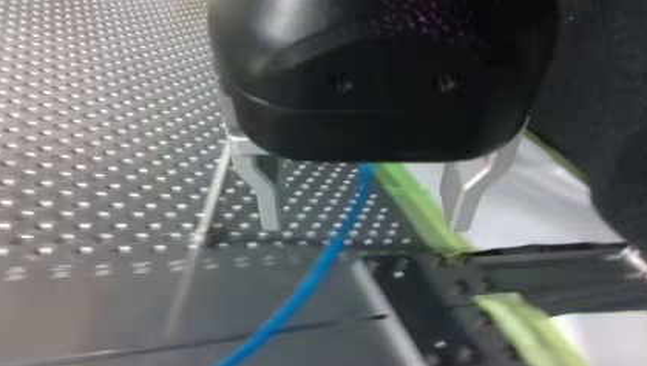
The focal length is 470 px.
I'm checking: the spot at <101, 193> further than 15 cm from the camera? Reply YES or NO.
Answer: YES
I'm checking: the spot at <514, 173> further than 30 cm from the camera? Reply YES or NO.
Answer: YES
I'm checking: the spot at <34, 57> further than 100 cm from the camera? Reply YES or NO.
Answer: NO
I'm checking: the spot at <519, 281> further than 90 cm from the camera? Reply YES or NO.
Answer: NO
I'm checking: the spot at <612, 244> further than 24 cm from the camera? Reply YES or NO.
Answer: YES
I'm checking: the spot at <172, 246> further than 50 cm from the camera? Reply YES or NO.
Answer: NO
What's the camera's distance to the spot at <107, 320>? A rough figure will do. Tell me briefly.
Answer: Estimated at 23 cm.
